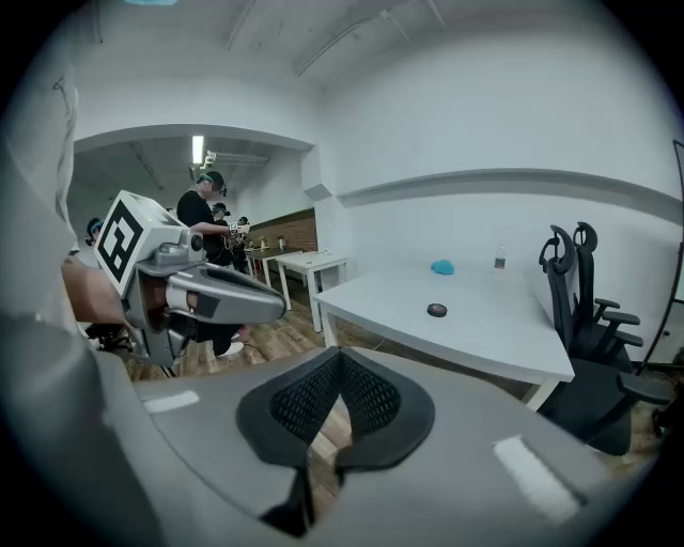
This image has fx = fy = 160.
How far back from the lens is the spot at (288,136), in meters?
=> 1.354
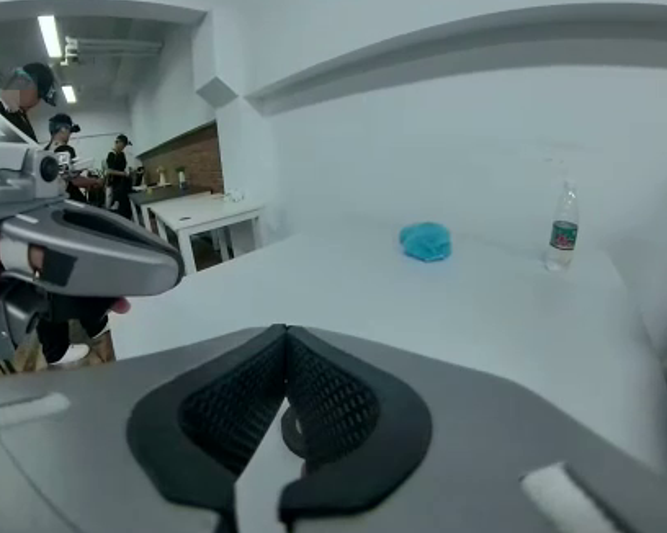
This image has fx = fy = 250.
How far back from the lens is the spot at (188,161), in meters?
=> 2.516
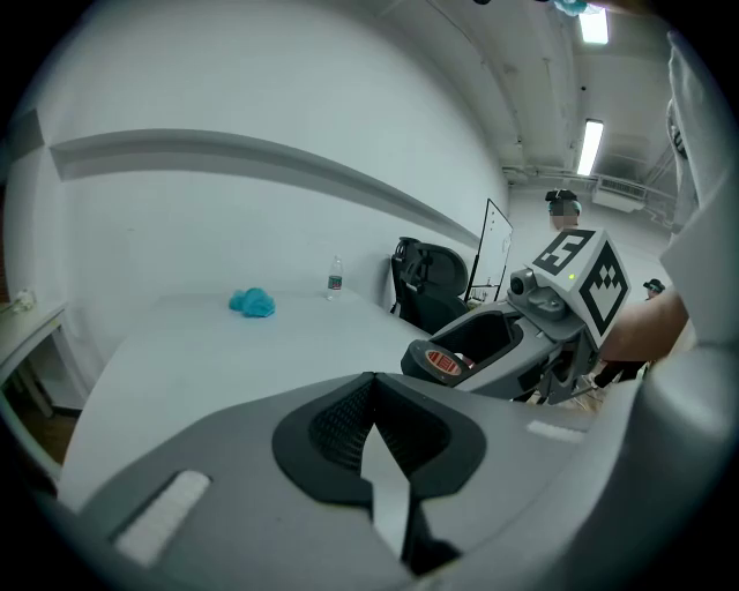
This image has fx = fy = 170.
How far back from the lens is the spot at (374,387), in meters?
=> 0.097
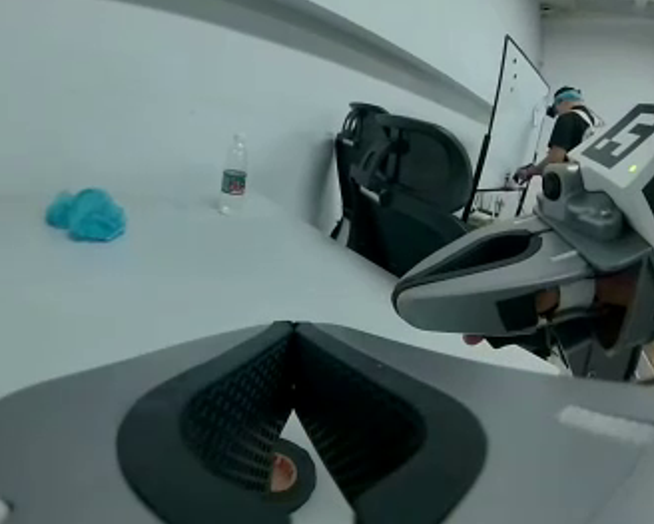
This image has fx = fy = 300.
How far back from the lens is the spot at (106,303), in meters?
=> 0.380
